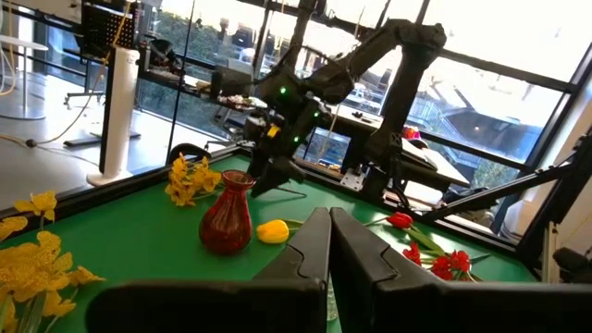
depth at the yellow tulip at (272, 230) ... 42.9 cm
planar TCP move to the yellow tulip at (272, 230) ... 4.8 cm left, then 17.2 cm down
